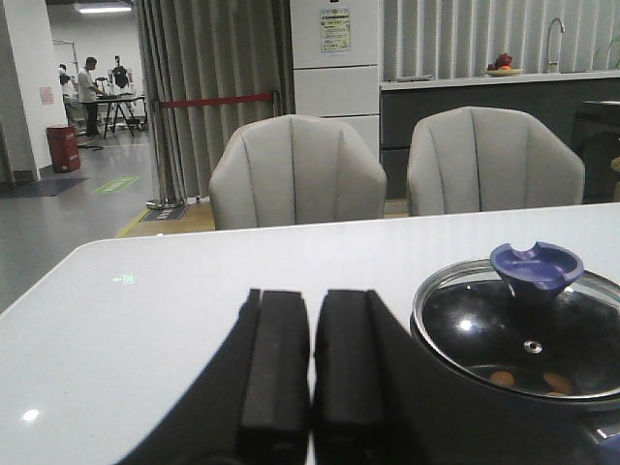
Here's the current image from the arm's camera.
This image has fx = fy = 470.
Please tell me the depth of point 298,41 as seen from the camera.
120.9 in
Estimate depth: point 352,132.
53.5 in
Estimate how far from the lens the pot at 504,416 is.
3.1 in
